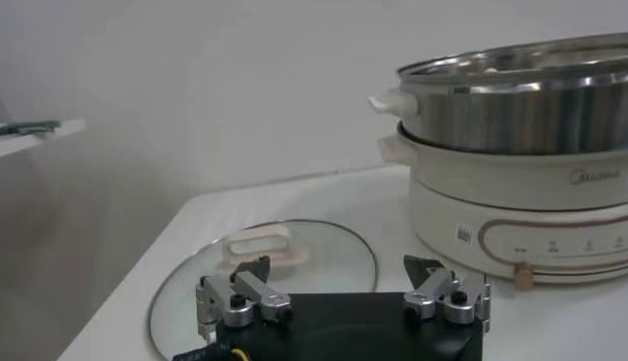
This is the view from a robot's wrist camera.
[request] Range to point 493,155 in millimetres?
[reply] 296
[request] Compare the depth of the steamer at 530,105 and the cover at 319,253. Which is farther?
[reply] cover
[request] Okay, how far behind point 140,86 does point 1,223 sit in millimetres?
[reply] 107
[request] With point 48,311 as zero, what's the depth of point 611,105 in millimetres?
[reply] -617
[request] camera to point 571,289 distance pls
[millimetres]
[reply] 328
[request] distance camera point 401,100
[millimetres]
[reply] 361
